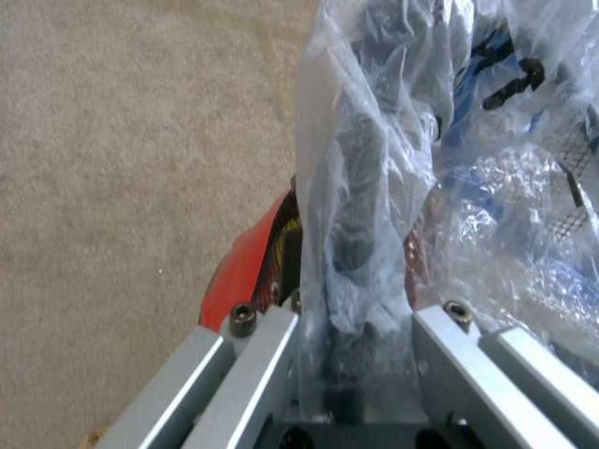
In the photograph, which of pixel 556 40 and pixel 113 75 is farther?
pixel 113 75

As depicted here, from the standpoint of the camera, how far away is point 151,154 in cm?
51.1

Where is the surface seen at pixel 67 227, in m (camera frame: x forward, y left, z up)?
(0.415, 0.317, -0.006)

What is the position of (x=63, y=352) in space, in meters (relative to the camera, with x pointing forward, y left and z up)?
(0.366, 0.286, -0.118)

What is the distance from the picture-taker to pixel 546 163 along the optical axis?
0.165 m

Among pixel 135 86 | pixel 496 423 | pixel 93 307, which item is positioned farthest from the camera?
pixel 135 86

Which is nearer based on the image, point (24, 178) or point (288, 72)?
point (24, 178)

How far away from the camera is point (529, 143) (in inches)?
6.39

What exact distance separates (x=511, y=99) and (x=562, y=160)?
4.1cm

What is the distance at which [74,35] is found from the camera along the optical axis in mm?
517

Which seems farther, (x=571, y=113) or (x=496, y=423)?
(x=571, y=113)

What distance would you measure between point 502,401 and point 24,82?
62.5 cm

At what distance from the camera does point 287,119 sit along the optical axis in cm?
69.3

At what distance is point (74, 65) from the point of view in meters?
0.499

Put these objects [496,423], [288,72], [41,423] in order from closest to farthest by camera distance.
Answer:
1. [496,423]
2. [41,423]
3. [288,72]

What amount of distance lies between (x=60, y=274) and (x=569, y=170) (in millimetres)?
513

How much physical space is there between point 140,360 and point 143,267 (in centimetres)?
9.8

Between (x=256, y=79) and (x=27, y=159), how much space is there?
0.430 metres

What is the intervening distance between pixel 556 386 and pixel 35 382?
1.530ft

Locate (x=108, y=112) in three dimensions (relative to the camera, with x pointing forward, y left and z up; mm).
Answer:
(499, 314, 136)

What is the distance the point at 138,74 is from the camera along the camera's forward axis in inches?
21.69

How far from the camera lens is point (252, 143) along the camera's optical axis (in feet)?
2.051

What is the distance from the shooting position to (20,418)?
0.330 m
